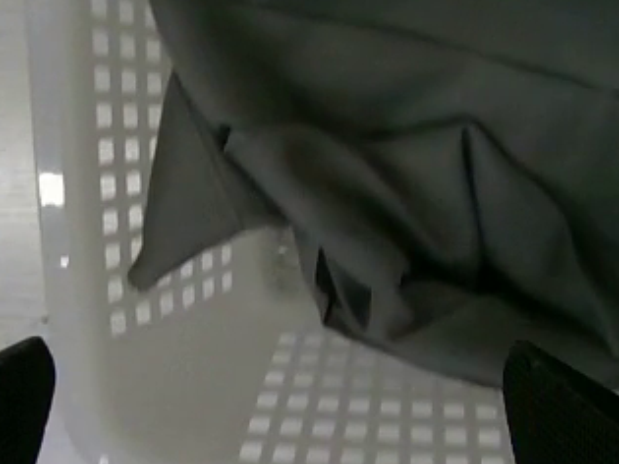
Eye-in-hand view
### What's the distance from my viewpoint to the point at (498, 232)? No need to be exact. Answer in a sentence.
The photo places the point at (498, 232) at a depth of 26 cm.

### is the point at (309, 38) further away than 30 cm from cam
no

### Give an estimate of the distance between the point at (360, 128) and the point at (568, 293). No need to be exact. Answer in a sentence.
The estimated distance from the point at (568, 293) to the point at (360, 128) is 9 cm.

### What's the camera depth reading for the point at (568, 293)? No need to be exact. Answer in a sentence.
The estimated depth of the point at (568, 293) from the camera is 25 cm.

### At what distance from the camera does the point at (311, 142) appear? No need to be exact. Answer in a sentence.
Measured from the camera, the point at (311, 142) is 24 cm away.

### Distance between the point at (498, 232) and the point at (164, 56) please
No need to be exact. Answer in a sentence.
From the point at (498, 232) to the point at (164, 56) it is 13 cm.

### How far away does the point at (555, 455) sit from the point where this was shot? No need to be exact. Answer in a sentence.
The point at (555, 455) appears at a camera distance of 12 cm.

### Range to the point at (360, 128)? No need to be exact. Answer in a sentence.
The distance from the camera to the point at (360, 128) is 26 cm.

